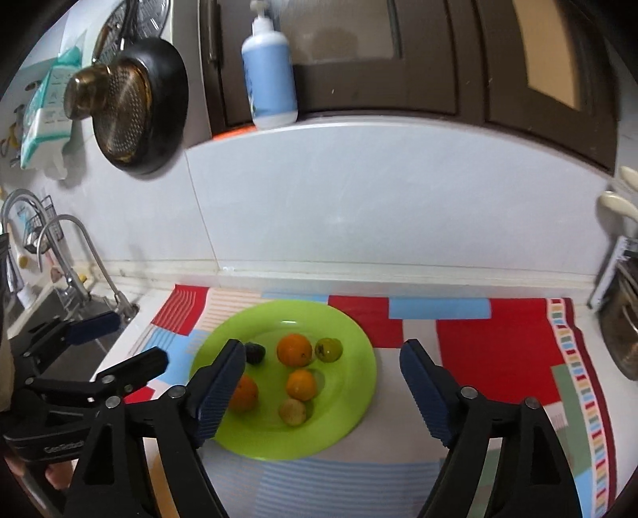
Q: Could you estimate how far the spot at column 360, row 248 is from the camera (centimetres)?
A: Depth: 32.0 cm.
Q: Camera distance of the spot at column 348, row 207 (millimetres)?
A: I'd estimate 288 mm.
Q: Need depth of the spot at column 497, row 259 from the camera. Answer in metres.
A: Estimated at 0.287 m.
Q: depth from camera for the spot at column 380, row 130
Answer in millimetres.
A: Roughly 225 mm from the viewpoint.
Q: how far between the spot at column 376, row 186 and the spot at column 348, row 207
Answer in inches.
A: Looks like 1.7 in.
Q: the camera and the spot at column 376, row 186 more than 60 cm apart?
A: no
